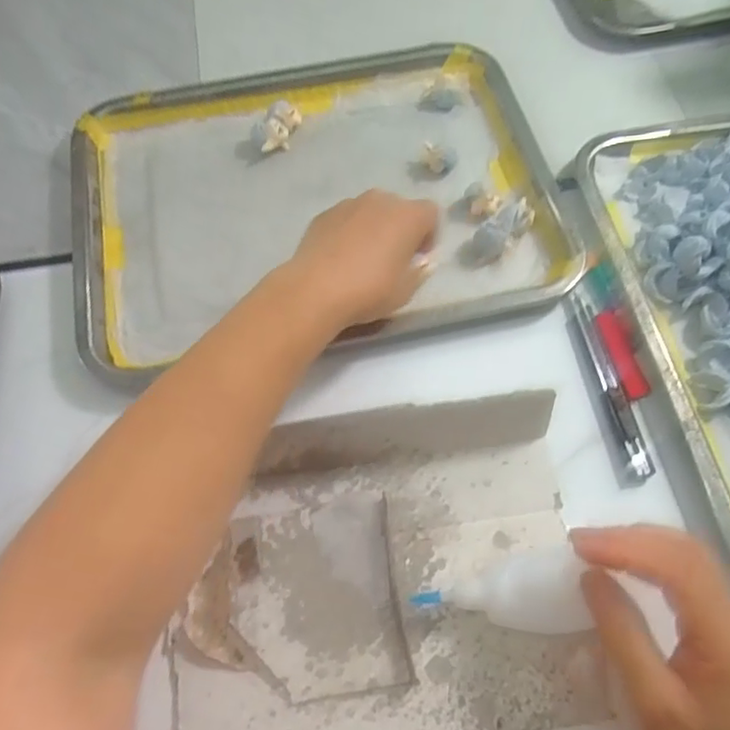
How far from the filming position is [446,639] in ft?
1.098

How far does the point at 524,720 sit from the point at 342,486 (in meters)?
0.158

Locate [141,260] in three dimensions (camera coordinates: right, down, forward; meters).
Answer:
(-0.167, -0.078, 0.449)

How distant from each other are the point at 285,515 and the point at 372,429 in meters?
0.075

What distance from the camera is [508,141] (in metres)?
0.488

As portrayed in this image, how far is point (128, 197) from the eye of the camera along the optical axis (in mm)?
474

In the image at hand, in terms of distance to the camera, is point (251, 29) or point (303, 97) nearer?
point (303, 97)

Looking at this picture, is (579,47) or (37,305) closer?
(37,305)

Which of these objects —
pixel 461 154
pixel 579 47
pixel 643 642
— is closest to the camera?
pixel 643 642

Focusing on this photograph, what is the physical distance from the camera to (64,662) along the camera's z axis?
20.7 cm

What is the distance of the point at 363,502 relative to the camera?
36.4 centimetres

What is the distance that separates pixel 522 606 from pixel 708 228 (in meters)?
0.283

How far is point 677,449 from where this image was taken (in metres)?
0.378

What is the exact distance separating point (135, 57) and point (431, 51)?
274 mm

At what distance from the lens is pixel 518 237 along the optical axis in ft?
1.470

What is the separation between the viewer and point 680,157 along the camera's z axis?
465 mm

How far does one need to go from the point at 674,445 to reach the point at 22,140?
1.803 feet

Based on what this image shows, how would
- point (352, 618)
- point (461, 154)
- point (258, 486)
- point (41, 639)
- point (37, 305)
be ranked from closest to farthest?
point (41, 639)
point (352, 618)
point (258, 486)
point (37, 305)
point (461, 154)

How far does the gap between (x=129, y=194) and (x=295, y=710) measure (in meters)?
0.383

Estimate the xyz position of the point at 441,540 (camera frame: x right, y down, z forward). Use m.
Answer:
(0.045, 0.104, 0.357)

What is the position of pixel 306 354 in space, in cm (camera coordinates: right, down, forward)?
(-2.9, -0.5, 29.6)

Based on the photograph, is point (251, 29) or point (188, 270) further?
point (251, 29)

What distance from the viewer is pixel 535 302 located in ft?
1.332
